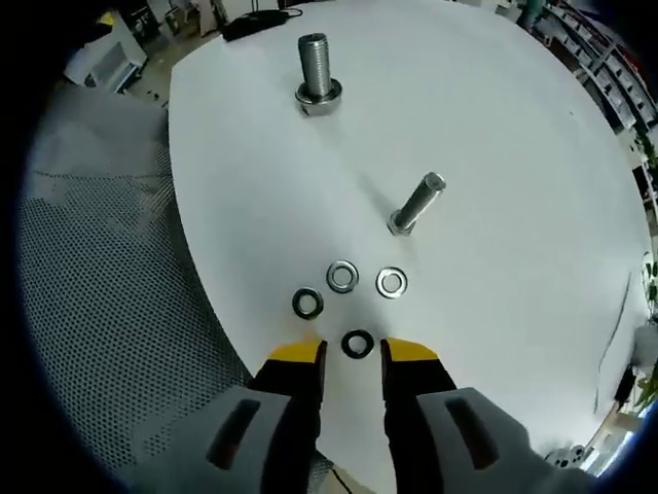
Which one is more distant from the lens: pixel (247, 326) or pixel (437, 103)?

Between pixel (437, 103) and pixel (247, 326), the one that lies farther from the camera is pixel (437, 103).

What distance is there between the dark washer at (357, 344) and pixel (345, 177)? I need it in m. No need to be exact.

The segment joining the dark washer at (357, 344) and pixel (345, 177) has a length of 0.11 meters.

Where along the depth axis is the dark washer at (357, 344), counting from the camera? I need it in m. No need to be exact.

Along the camera's viewing axis, the dark washer at (357, 344) is 0.12 meters out.

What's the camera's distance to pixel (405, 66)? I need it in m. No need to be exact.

Pixel (405, 66) lies at roughly 0.16 meters from the camera.

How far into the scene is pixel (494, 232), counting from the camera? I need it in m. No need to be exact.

The depth of pixel (494, 232) is 0.13 meters.

